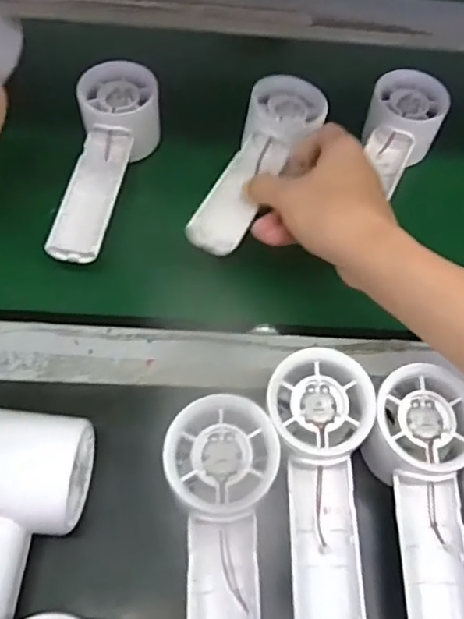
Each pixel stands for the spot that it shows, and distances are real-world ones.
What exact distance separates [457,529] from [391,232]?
0.15m

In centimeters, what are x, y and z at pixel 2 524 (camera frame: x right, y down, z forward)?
(-10.8, 10.0, 31.0)

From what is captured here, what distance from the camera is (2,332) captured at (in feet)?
1.31

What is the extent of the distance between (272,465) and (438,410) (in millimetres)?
97

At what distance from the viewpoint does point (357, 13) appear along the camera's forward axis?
22.26 inches

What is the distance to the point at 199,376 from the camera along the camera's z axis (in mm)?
389

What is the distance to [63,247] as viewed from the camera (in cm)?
40.2

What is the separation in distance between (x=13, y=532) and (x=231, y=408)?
0.12 m

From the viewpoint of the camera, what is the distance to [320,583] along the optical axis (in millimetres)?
316

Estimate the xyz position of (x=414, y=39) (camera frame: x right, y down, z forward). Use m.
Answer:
(0.177, -0.262, 0.550)

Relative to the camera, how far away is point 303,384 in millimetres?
334

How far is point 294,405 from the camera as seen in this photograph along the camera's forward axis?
332mm

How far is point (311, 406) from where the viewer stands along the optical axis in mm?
333

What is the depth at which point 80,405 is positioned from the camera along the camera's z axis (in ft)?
1.29

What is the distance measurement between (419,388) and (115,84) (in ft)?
1.02

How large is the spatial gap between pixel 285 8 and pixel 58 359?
403 mm

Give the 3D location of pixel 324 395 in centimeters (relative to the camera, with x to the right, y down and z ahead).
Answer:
(5.1, 4.5, 33.7)

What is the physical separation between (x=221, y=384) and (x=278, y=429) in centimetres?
7.5
